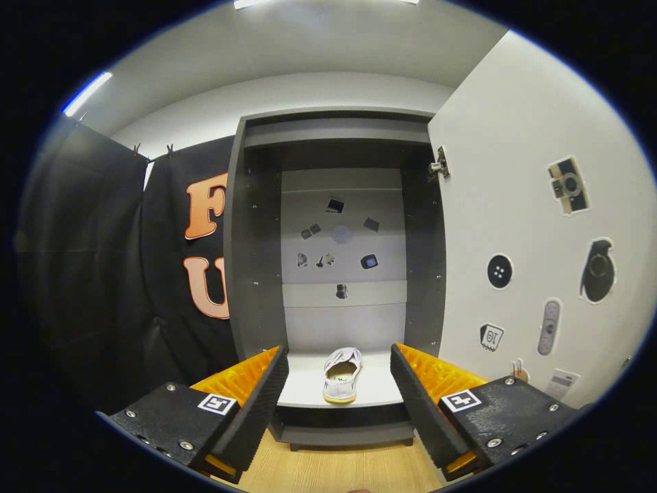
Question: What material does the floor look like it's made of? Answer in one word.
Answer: Wood

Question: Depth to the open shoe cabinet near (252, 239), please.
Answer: 39.4 cm.

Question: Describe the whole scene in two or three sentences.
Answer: A two-fingered gripper with black and orange parts faces a tall, dark grey cabinet whose white door is open, with a single light-coloured shoe on its bottom shelf. Pictures of various objects are stuck to the door and the cabinet's back panel. To the left, black fabric hangs with large orange and pink letters on it.

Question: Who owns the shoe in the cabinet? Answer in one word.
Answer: Unknown

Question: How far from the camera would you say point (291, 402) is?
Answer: 32.2 cm.

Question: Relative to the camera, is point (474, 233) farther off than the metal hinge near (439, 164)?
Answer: No.

